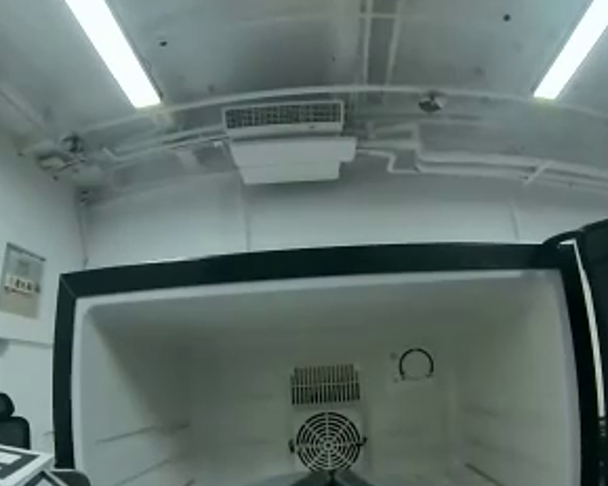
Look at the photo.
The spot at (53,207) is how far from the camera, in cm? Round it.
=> 261cm
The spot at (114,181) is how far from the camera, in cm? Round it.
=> 303cm
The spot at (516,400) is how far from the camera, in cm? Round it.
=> 21cm
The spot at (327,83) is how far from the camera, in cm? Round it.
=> 254cm
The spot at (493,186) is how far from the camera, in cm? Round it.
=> 275cm
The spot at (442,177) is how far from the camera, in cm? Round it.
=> 283cm
